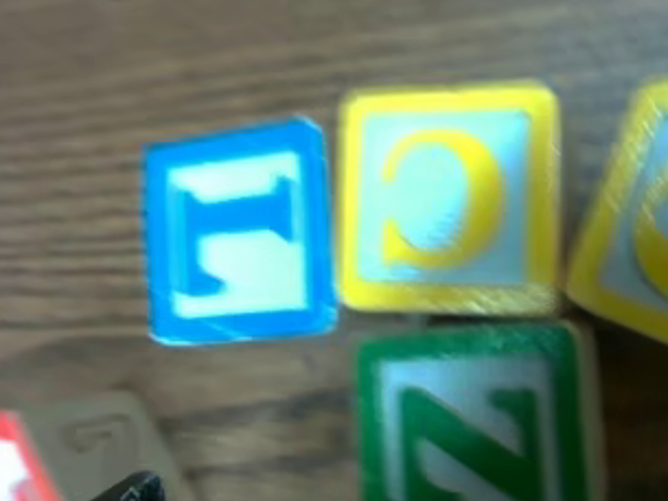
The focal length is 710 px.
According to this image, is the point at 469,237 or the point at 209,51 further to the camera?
the point at 209,51

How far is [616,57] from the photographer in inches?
4.47

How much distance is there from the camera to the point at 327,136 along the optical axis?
0.13 meters

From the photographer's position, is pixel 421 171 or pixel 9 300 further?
pixel 9 300

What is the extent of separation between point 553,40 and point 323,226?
0.05 m

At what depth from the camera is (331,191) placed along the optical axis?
10.2 cm

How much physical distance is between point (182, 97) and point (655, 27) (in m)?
0.09

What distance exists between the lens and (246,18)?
143 millimetres

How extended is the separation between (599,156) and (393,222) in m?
0.04

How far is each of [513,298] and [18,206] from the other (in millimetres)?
119

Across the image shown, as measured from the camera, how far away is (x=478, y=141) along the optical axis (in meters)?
0.09

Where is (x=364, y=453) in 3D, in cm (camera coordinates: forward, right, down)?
(9.5, 0.4, 2.7)

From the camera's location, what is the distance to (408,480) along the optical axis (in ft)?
0.30

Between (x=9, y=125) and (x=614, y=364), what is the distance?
0.14 meters

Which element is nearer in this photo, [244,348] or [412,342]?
[412,342]

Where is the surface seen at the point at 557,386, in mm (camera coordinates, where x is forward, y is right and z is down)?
(85, 28, 17)

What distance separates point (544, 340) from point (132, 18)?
0.11 meters

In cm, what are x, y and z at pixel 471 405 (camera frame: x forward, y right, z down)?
(8.9, 1.8, 2.0)

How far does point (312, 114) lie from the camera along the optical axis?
0.14m

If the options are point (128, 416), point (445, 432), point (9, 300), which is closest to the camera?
point (445, 432)

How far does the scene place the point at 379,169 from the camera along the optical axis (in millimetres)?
97

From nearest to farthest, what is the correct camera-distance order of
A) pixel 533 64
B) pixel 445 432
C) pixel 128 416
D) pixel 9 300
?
1. pixel 445 432
2. pixel 533 64
3. pixel 128 416
4. pixel 9 300

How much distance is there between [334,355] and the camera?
0.13 meters
